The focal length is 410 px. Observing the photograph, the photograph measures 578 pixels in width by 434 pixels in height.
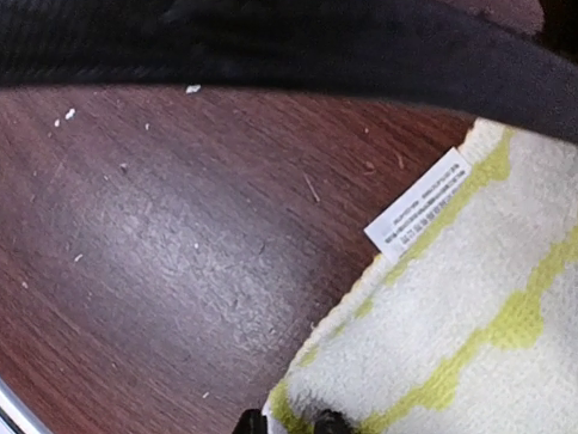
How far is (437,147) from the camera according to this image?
10.5cm

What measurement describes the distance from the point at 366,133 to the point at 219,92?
0.046 m

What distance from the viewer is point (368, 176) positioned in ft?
0.360

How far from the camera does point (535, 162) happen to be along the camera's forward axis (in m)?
0.076

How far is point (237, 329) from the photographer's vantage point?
0.120m

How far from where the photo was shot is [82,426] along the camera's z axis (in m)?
0.136

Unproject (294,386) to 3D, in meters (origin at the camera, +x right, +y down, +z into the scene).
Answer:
(0.001, 0.044, 0.098)

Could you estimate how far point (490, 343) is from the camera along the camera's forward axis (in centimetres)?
7.4

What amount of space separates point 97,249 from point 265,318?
6.3 cm

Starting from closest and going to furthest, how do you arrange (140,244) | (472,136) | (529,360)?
(529,360) < (472,136) < (140,244)

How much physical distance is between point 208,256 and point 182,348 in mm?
33

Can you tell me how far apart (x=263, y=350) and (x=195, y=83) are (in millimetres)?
105

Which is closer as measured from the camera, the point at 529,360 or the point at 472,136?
the point at 529,360

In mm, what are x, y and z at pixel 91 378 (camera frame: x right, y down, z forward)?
(-75, 61, 133)

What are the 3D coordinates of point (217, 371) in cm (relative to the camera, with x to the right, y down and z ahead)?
(-2.3, 4.9, 12.2)

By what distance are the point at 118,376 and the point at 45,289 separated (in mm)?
44

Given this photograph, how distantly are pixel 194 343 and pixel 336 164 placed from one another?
2.79 inches

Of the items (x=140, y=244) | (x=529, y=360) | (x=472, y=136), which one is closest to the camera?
(x=529, y=360)

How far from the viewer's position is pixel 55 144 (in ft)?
0.429

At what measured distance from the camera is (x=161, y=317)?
0.125m

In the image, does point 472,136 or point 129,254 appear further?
point 129,254

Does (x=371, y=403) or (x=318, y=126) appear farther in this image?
(x=318, y=126)

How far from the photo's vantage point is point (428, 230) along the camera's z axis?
100 mm
